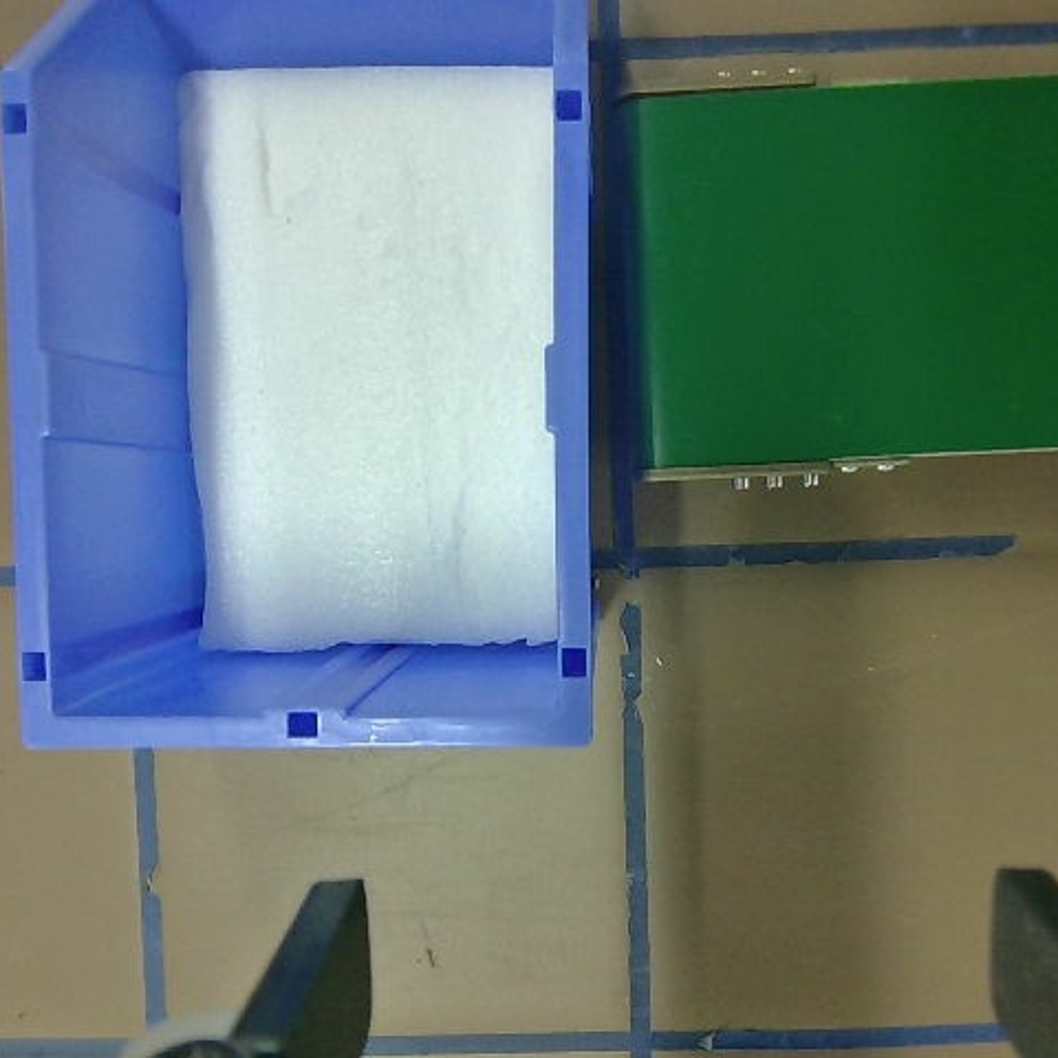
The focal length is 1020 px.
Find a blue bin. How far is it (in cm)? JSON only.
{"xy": [113, 666], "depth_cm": 39.9}
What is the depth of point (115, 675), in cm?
40.0
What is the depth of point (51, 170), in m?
0.365
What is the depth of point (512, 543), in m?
0.456
